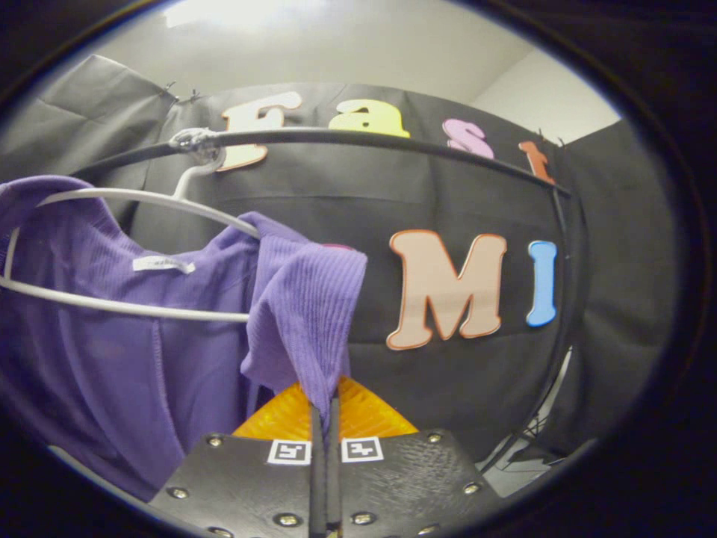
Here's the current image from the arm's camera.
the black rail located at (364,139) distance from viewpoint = 0.197 metres
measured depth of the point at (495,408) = 0.553 metres
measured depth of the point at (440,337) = 0.539 metres
